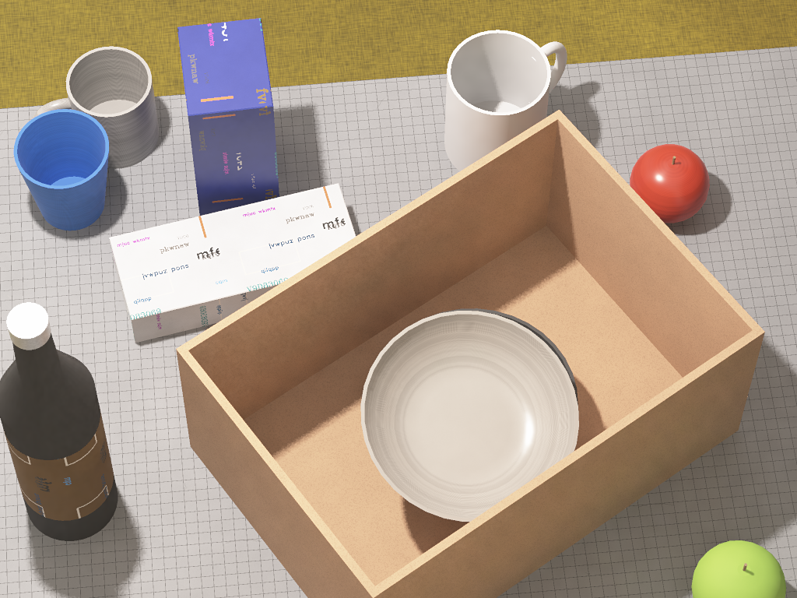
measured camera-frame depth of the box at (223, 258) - 2.1 metres.
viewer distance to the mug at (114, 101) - 2.3 metres.
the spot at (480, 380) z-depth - 2.1 metres.
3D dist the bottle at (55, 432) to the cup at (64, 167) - 0.4 metres.
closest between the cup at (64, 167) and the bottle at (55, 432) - The bottle.
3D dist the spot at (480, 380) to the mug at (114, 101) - 0.5 metres.
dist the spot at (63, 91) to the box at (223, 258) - 1.0 metres.
